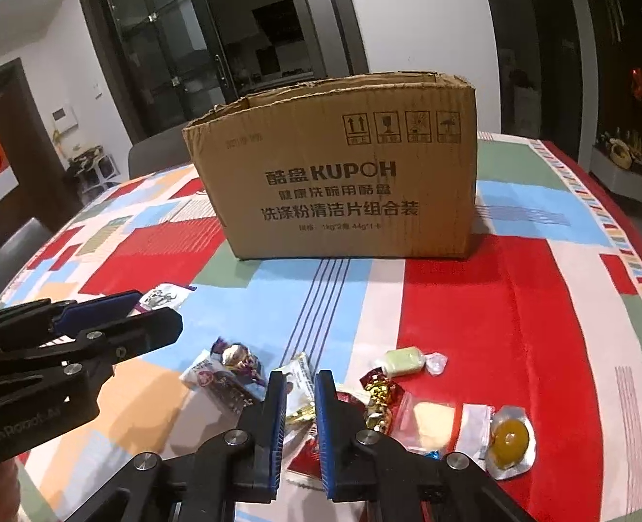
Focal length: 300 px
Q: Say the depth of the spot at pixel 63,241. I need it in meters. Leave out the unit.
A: 0.619
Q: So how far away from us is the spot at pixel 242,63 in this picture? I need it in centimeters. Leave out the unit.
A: 320.8
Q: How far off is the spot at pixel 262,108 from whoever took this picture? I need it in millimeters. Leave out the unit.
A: 194
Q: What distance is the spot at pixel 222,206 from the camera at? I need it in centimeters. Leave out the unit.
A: 26.2
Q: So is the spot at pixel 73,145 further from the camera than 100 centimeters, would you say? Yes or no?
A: Yes
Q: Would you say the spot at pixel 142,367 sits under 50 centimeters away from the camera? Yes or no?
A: Yes
